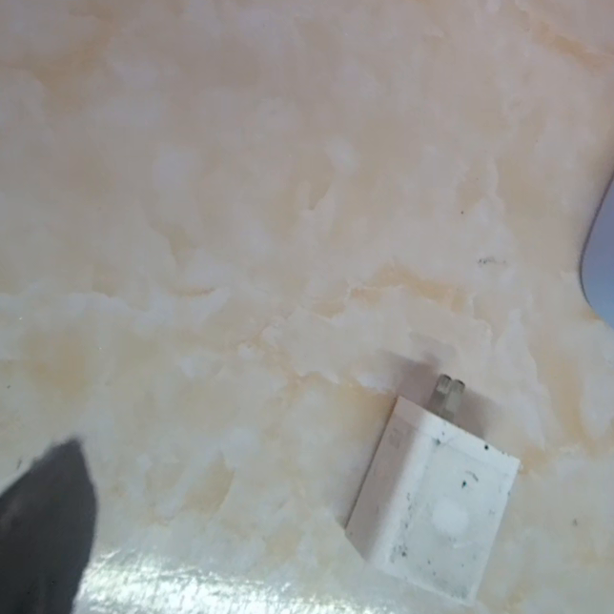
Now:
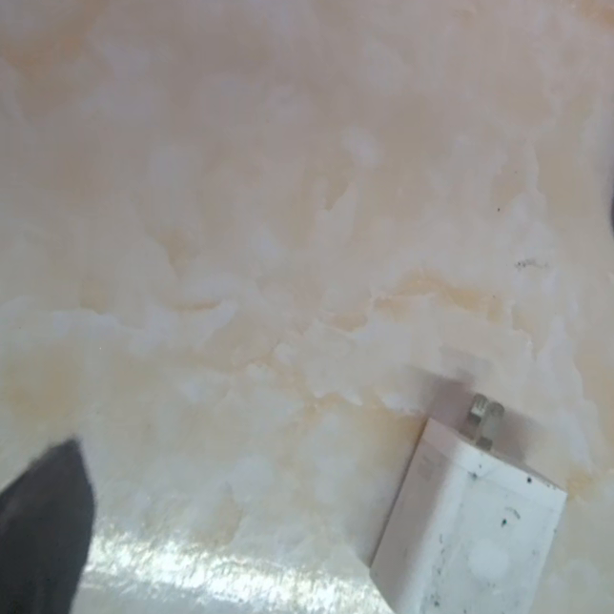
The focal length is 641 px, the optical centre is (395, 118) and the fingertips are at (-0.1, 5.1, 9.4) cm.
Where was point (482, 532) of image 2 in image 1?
[445, 492]
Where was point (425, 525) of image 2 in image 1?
[394, 486]
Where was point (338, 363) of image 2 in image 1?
[319, 345]
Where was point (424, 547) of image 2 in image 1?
[393, 504]
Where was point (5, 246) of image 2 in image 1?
[28, 235]
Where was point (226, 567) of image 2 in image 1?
[217, 529]
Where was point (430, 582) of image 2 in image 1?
[398, 534]
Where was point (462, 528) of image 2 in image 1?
[426, 488]
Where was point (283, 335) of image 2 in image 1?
[270, 319]
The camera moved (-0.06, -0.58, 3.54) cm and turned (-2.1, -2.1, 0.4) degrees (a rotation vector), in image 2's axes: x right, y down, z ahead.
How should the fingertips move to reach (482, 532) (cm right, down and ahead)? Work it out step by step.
Match in image 1: (445, 492)
Lens distortion: small
Corrected for the turn = (445, 492) rotated by (2.1, 2.1, -0.4) degrees = (470, 462)
Parallax in y = 462 - 532 = -70 px
Pixels from centre = 462 - 118 = 344 px
Depth = (focal length * move down - pixels from centre * move ahead) / parallax = (641 * (-0.58) - 344 * 3.54) / (-70) = (-371.78 - 1217.76) / (-70) = -1589.54 / (-70) = 22.7 cm
Right of the camera ~ 3.1 cm
Down from the camera ~ 13.7 cm
From the fingertips = (right, down, depth) - fingertips = (3.1, 13.7, 22.7) - (-0.1, 5.1, 9.4) = (3.2, 8.6, 13.3) cm
Between the fingers? no
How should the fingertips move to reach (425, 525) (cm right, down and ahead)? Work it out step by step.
Match in image 1: (394, 486)
Lens distortion: small
Corrected for the turn = (394, 486) rotated by (2.1, 2.1, -0.4) degrees = (420, 456)
Parallax in y = 456 - 525 = -69 px
Pixels from centre = 456 - 118 = 338 px
Depth = (focal length * move down - pixels from centre * move ahead) / parallax = (641 * (-0.58) - 338 * 3.54) / (-69) = (-371.78 - 1196.52) / (-69) = -1568.3 / (-69) = 22.7 cm
Right of the camera ~ 1.1 cm
Down from the camera ~ 13.5 cm
From the fingertips = (right, down, depth) - fingertips = (1.1, 13.5, 22.7) - (-0.1, 5.1, 9.4) = (1.2, 8.4, 13.3) cm
Between the fingers? no
